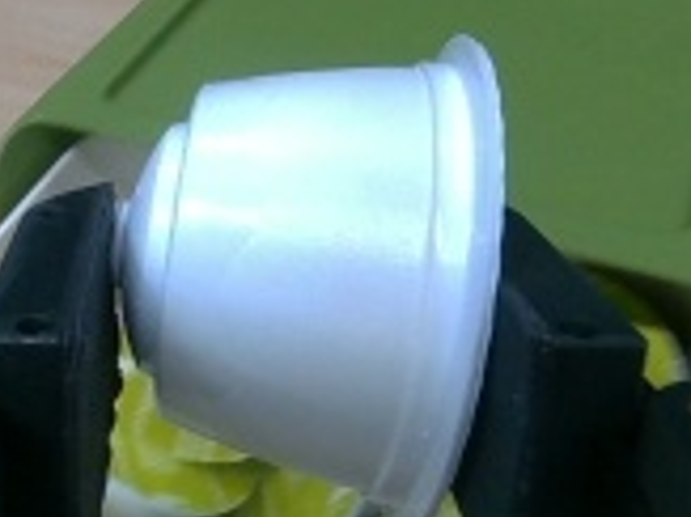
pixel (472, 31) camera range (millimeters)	208
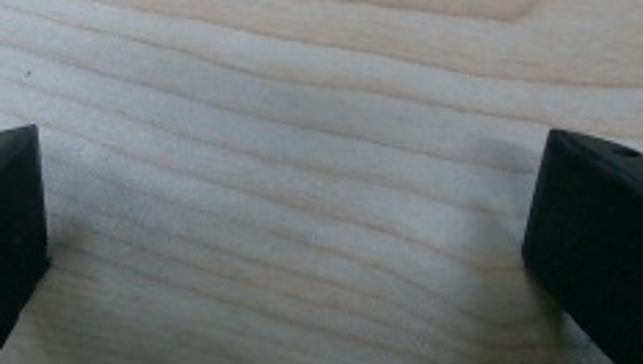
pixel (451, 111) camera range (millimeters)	118
